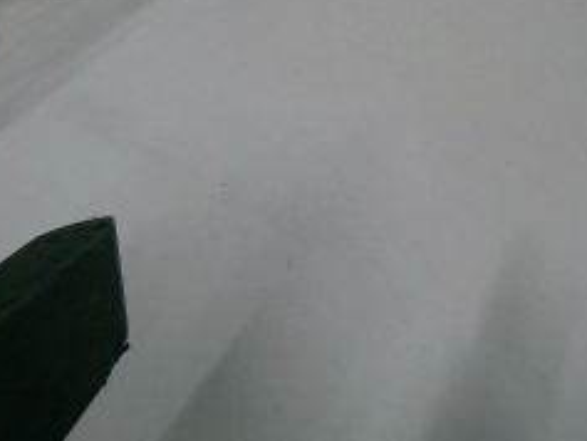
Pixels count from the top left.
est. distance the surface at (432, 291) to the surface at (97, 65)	12.8 cm
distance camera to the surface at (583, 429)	11.7 cm
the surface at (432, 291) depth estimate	13.6 cm
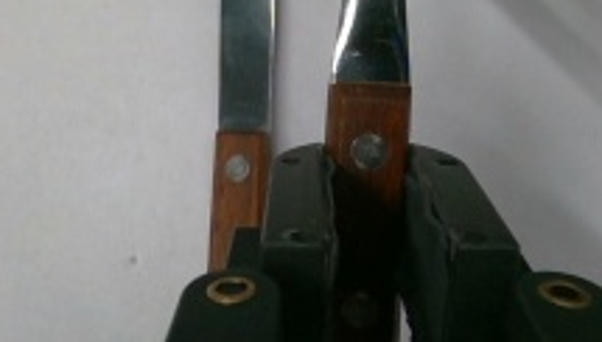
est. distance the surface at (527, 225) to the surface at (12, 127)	13.3 cm
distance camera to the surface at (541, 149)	14.5 cm
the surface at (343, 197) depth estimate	9.3 cm
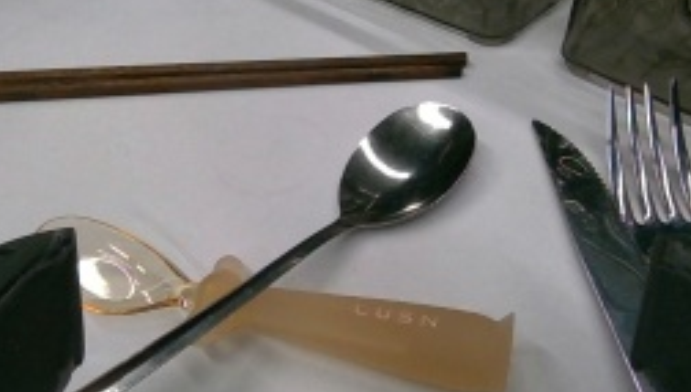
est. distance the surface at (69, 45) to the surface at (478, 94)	18.0 cm
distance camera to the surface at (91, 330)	15.7 cm
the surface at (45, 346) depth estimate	7.1 cm
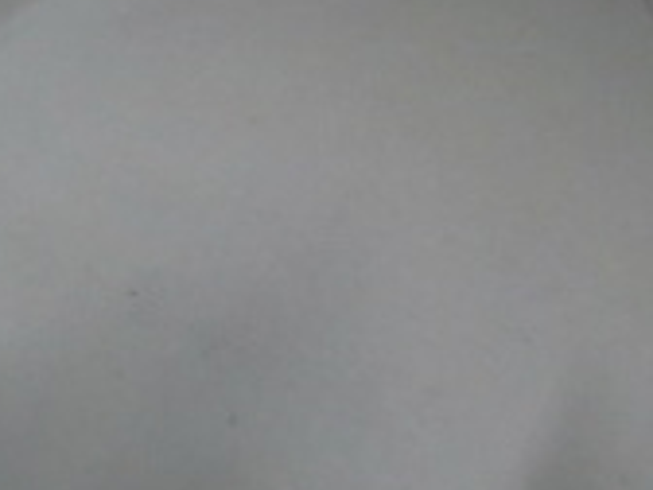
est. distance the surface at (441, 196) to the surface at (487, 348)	3.8 cm
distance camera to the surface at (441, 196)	17.8 cm
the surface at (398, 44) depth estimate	20.9 cm
